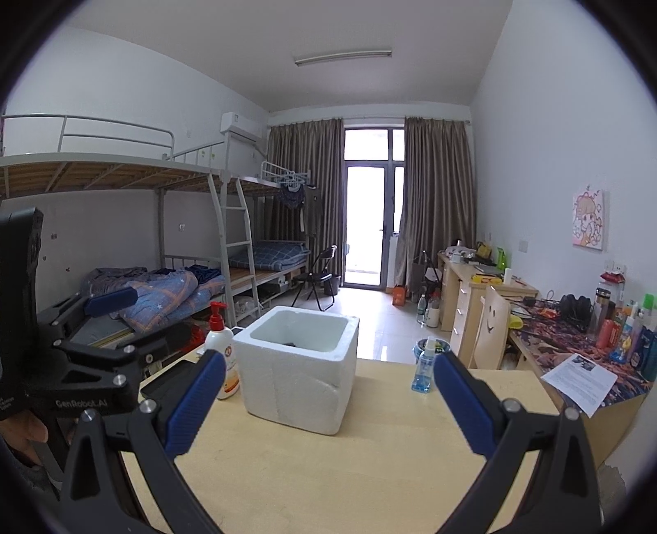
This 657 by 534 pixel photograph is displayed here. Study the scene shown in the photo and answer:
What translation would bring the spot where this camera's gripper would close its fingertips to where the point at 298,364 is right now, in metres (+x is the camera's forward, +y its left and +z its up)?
(0.214, 0.044, -0.084)

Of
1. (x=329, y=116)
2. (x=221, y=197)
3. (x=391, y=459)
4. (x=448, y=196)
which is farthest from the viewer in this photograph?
(x=329, y=116)

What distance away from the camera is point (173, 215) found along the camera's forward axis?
7.908 ft

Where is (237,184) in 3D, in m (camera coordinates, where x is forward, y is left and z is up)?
(2.026, 0.816, 0.851)

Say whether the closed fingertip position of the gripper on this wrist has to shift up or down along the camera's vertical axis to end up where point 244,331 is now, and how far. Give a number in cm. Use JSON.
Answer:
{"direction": "down", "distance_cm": 4.9}

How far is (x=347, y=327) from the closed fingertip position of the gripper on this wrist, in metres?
0.310

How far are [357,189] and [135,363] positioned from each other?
4003 millimetres

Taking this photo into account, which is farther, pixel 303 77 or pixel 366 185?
pixel 366 185

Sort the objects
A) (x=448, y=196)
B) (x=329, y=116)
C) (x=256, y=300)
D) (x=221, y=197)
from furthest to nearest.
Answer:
(x=329, y=116)
(x=448, y=196)
(x=256, y=300)
(x=221, y=197)

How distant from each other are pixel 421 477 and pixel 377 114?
4.217 m

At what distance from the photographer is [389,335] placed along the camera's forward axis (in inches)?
95.94

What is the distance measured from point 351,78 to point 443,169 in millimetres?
1847

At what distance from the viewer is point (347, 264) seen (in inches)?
160.14

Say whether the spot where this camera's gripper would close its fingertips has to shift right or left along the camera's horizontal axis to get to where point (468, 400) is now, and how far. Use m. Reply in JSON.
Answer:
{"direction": "right", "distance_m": 0.052}

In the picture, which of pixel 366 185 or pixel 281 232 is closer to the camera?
pixel 366 185

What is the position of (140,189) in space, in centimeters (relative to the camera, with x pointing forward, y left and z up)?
(190.8, 191.4, 91.7)

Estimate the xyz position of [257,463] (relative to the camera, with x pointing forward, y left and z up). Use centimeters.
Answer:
(29.7, 10.9, -27.9)

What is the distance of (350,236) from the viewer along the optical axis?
3.958m

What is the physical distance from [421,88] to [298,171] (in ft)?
7.701

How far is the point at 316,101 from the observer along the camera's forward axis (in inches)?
131.62

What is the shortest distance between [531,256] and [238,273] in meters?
2.704

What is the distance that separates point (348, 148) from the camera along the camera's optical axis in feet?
12.053

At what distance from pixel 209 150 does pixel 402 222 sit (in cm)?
285.7

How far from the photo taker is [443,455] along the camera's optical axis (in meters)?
0.304

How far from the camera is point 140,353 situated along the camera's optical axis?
10.5 cm

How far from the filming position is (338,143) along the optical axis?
354.3 centimetres
